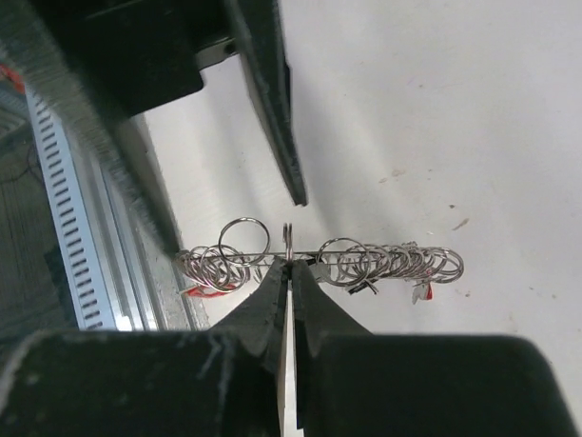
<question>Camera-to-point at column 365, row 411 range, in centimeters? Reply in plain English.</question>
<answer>3.0 centimeters, roughly.</answer>
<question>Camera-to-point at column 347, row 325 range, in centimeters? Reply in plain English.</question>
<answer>8.1 centimeters, roughly.</answer>
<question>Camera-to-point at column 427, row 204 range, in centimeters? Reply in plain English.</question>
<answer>30.9 centimeters, roughly.</answer>
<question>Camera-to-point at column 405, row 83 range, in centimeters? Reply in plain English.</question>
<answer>32.9 centimeters, roughly.</answer>
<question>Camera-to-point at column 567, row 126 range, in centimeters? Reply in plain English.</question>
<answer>29.7 centimeters, roughly.</answer>
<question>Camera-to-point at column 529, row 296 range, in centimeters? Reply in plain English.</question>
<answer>28.3 centimeters, roughly.</answer>
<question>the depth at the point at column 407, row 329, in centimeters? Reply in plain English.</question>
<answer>29.7 centimeters, roughly.</answer>
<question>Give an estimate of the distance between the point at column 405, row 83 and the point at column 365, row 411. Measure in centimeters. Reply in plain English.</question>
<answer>Around 34.3 centimeters, point to point.</answer>
